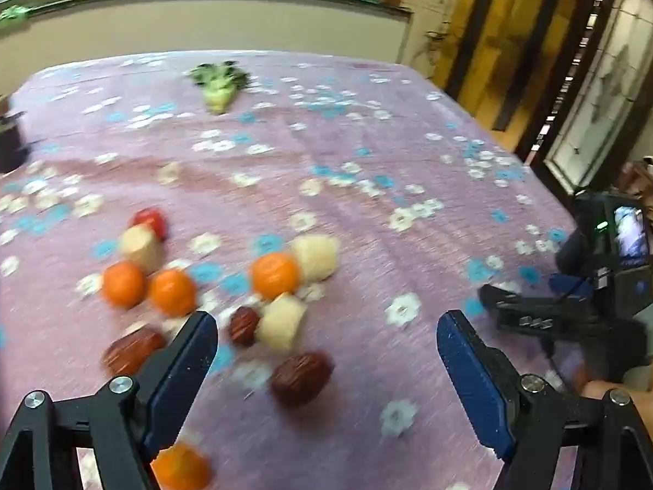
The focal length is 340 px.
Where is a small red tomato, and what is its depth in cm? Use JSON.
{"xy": [152, 217], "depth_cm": 24.7}
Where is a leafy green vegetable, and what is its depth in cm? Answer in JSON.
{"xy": [220, 81], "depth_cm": 46.4}
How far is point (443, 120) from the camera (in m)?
0.562
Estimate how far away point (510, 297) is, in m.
0.224
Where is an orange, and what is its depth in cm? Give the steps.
Position in the image: (274, 274)
Edges: (251, 282), (299, 267)
Size in the image = √((299 − 251)² + (282 − 267)²) = 50 px
Actual size ≈ 3.5 cm
Distance = focal length × actual size / size in the image = 340 × 3.5 / 50 = 23.8 cm
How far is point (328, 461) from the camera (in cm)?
16.4
